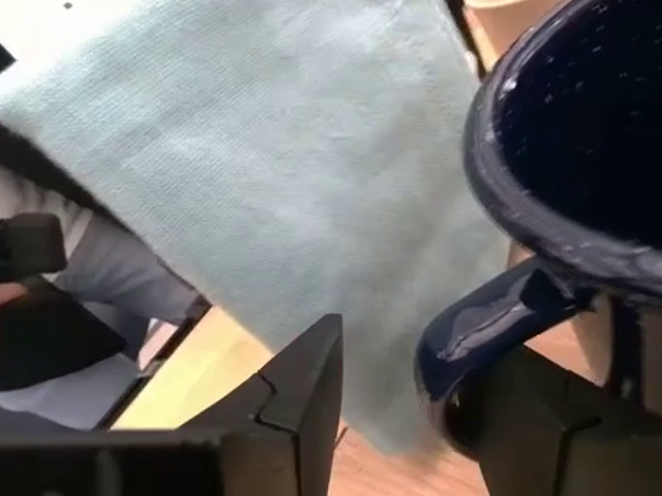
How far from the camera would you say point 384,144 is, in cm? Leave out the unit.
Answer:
14
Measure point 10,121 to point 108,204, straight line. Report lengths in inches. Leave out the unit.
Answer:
1
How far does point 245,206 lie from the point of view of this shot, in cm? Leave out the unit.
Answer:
11
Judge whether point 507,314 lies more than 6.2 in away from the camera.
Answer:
no
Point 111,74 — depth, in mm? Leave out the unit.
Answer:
100
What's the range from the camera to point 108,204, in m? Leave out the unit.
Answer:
0.10
